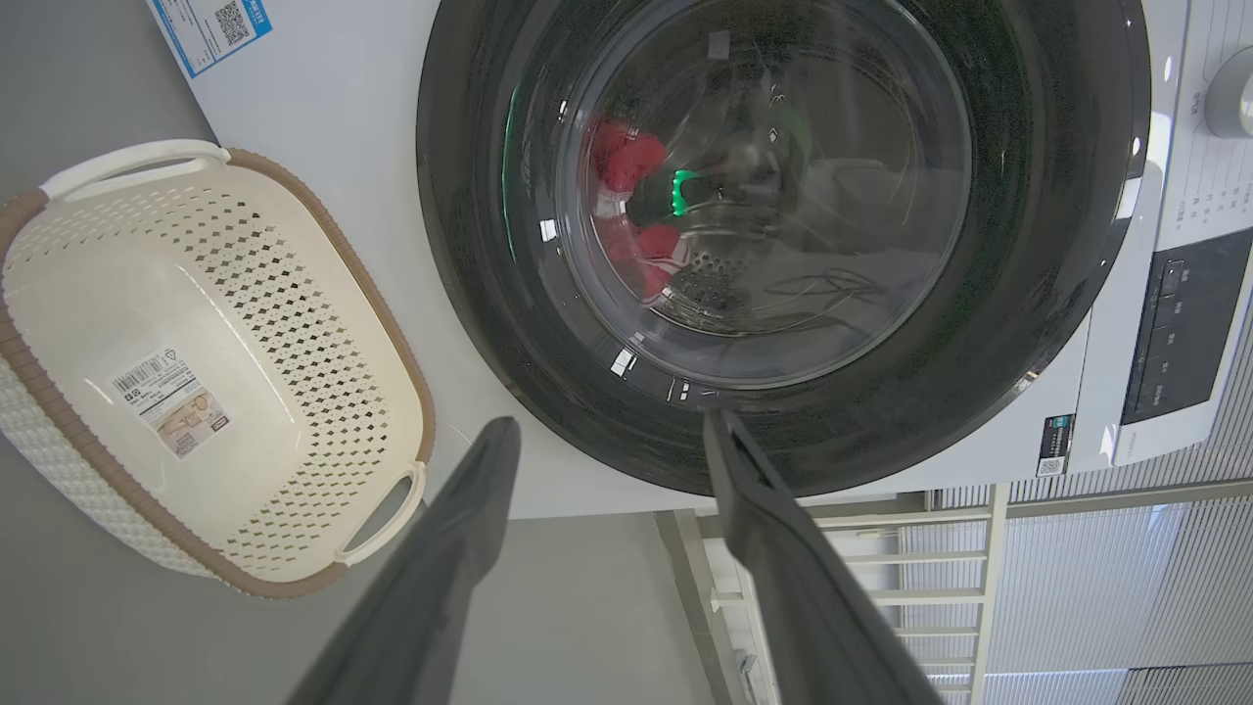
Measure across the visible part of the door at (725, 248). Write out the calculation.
Real size ~ 45.3 cm
Opposite edges: (432, 248), (1119, 248)
Size in pixels = 1119 - 432 = 687 px
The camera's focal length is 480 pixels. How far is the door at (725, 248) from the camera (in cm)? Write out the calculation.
Distance from the camera = focal length * real size / size in pixels = 480 * 45.3 / 687 = 31.7 cm
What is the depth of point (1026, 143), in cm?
27.7
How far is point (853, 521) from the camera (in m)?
1.42
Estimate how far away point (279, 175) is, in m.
0.35
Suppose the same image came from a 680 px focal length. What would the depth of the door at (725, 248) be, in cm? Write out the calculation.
Distance from the camera = focal length * real size / size in pixels = 680 * 45.3 / 687 = 44.8 cm
